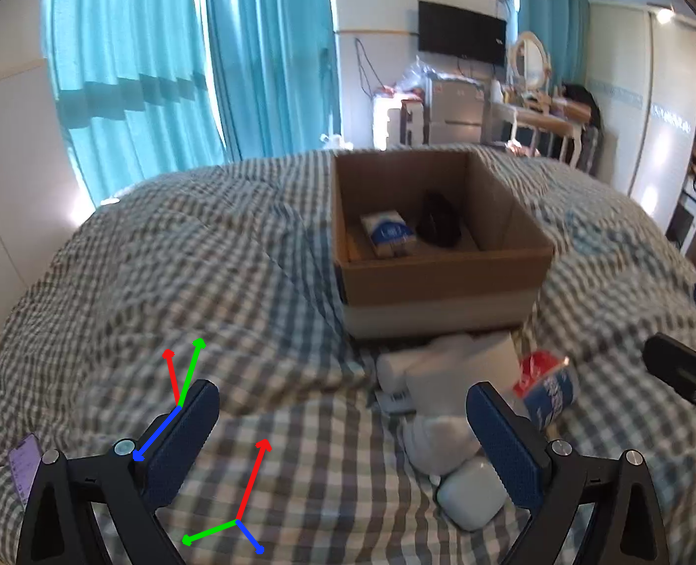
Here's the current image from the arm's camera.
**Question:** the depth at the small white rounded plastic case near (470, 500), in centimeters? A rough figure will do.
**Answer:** 16 centimeters or so.

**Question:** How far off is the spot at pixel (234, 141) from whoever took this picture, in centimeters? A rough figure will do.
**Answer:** I'd say 209 centimeters.

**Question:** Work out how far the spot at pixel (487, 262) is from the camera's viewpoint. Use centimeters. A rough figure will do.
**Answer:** The spot at pixel (487, 262) sits about 21 centimeters away.

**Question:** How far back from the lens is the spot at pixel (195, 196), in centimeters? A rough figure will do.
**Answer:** 45 centimeters.

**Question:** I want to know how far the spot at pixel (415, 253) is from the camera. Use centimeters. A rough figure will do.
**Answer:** Approximately 38 centimeters.

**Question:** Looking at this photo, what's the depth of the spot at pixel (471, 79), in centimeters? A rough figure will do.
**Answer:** The depth is 168 centimeters.

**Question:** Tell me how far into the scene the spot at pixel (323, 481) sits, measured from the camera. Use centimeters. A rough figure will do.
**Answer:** I'd say 15 centimeters.

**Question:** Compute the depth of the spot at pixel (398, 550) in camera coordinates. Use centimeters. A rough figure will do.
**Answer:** Its depth is about 12 centimeters.

